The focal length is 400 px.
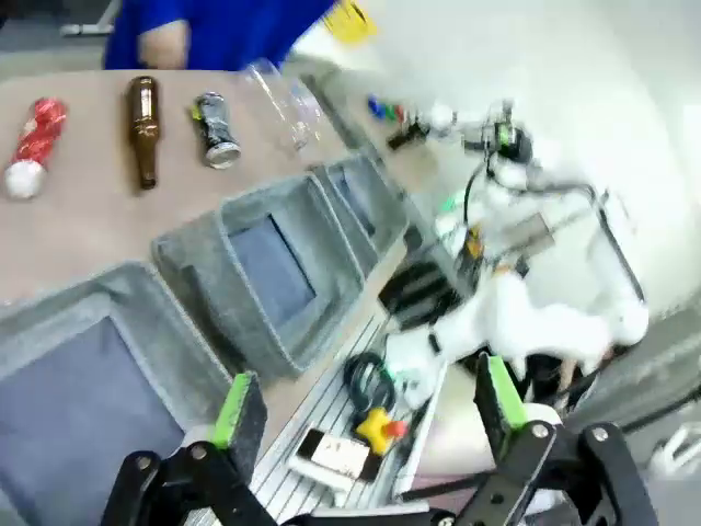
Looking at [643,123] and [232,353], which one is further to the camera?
[643,123]

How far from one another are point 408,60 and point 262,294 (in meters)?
2.968

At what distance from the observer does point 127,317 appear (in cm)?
37.6

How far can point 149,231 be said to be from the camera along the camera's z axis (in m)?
0.458

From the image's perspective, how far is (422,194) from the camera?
2.042 m

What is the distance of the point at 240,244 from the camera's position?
0.583 metres

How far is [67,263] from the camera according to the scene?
34.6 cm

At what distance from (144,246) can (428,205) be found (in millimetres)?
1754

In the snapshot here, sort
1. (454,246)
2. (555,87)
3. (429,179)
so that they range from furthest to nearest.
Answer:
(555,87) → (429,179) → (454,246)

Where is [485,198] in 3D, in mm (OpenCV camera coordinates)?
(649, -342, 1846)

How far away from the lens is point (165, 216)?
1.608 ft

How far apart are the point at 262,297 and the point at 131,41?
0.576 m

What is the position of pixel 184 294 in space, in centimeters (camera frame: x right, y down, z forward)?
(-19.6, 2.9, 43.4)

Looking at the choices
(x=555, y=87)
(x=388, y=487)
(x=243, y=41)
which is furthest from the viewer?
(x=555, y=87)

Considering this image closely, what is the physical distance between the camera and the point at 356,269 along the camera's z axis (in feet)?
2.222

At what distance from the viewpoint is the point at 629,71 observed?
7.507ft

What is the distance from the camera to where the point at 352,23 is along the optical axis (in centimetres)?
180.1

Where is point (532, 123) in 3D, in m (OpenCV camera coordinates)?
(1.425, -1.152, 2.779)

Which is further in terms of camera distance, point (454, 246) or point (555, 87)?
point (555, 87)

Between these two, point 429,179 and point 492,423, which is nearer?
point 492,423

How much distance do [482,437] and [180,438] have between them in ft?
3.156

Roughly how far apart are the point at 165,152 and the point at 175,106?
121 millimetres

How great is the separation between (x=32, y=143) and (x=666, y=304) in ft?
13.857
